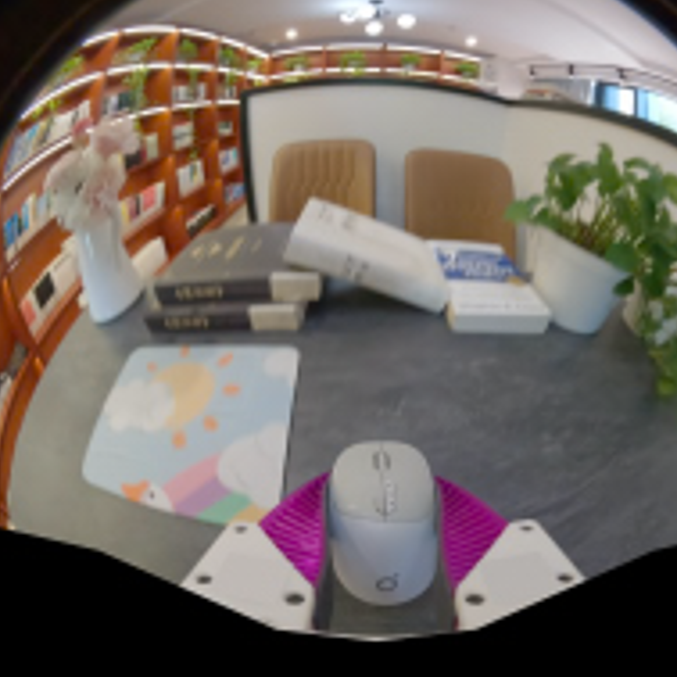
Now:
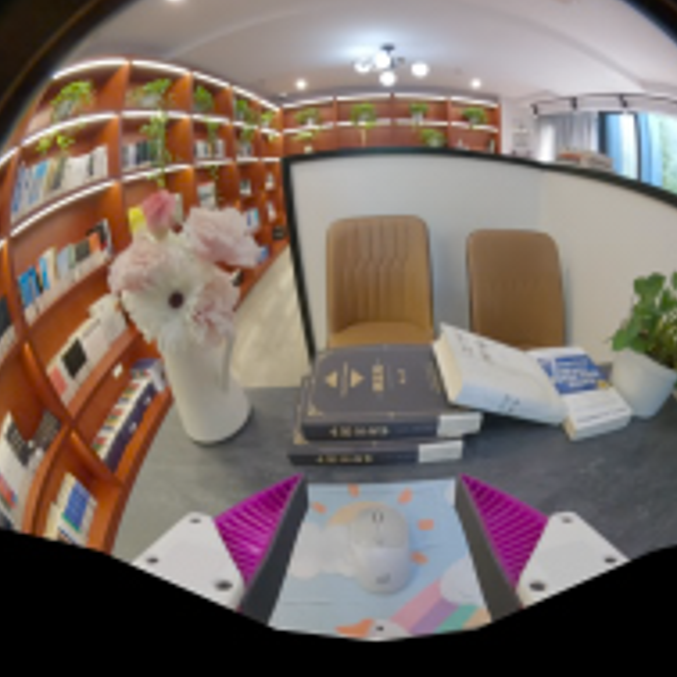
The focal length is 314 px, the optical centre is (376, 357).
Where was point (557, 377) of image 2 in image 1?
[451, 265]
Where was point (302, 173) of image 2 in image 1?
[259, 104]
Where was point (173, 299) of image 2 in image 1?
[77, 187]
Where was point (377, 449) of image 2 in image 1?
[213, 311]
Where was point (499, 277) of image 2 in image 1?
[440, 196]
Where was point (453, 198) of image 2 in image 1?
[407, 126]
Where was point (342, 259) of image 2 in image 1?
[286, 180]
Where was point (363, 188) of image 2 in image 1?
[316, 115]
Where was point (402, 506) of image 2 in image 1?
[218, 369]
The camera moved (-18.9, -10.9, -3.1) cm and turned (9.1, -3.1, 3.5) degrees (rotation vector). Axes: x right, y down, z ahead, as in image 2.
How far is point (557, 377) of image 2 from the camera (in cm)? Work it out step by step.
Match in image 1: (451, 265)
Lens distortion: too large to triangulate
Estimated depth ≈ 49.0 cm
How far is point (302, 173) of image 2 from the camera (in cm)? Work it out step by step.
Match in image 1: (259, 104)
Lens distortion: too large to triangulate
Estimated depth ≈ 112.1 cm
